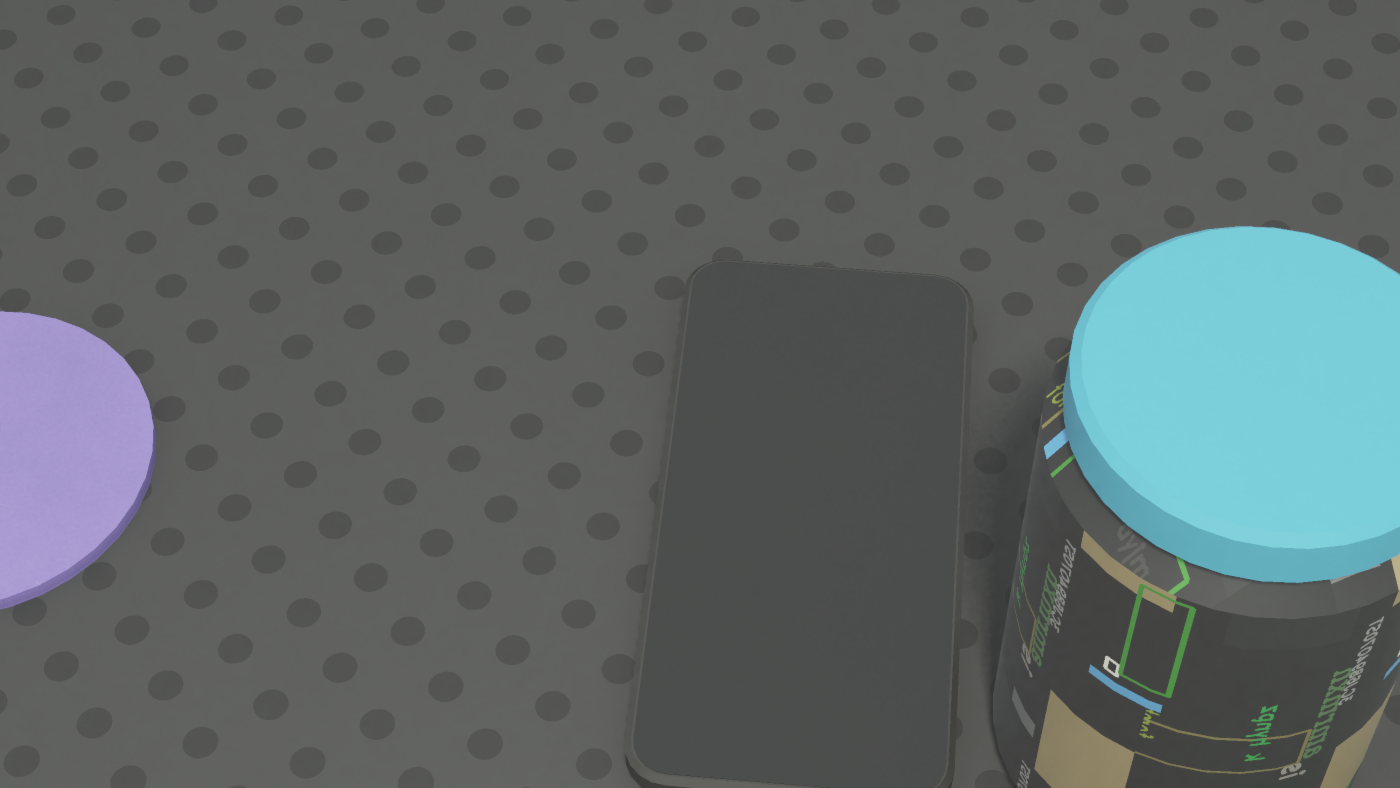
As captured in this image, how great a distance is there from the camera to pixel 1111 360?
1.531ft

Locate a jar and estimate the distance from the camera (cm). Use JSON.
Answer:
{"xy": [1212, 525], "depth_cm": 44.6}

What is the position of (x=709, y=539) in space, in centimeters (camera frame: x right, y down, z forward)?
(0.2, 3.4, 59.3)

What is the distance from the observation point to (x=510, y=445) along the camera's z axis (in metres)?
0.620

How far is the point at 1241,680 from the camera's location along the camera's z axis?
474 mm

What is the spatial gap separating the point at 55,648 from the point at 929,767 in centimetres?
20.4

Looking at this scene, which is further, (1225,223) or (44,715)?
(1225,223)

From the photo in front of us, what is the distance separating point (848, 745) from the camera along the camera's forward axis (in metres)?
0.560

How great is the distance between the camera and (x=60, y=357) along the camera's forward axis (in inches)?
24.89

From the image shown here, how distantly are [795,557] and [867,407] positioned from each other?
0.157 feet

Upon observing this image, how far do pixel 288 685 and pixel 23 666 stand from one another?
62 millimetres

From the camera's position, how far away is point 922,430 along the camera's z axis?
2.008 feet

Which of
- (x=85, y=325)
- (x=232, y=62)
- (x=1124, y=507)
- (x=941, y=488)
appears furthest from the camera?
(x=232, y=62)

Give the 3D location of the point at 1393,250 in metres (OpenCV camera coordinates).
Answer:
(0.181, -0.037, 0.657)

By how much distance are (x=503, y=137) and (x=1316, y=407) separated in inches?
11.30

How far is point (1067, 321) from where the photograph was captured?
0.643 metres

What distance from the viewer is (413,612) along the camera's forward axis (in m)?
0.591

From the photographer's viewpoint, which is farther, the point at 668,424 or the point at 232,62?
the point at 232,62
